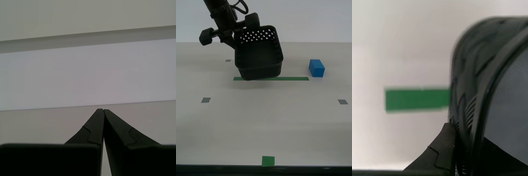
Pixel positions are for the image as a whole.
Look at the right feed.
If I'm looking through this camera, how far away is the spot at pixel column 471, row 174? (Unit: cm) 7.3 cm
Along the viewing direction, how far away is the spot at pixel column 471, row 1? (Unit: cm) 19.0 cm
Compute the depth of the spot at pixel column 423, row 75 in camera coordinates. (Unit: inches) 7.1 in
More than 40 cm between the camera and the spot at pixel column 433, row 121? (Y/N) N
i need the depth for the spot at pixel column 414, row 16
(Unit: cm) 17.5 cm
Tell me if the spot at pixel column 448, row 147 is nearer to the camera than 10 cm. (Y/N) Y
